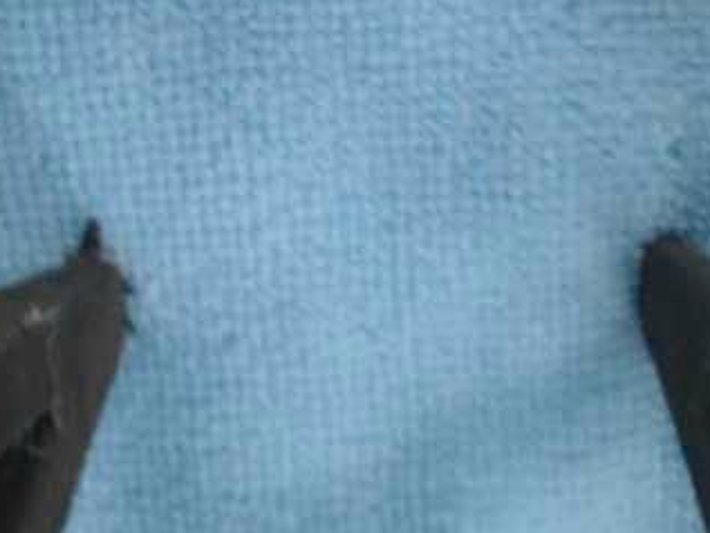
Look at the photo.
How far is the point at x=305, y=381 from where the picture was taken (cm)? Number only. 16.0
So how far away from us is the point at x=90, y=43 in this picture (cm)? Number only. 14.7
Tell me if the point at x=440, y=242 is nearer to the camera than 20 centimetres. yes
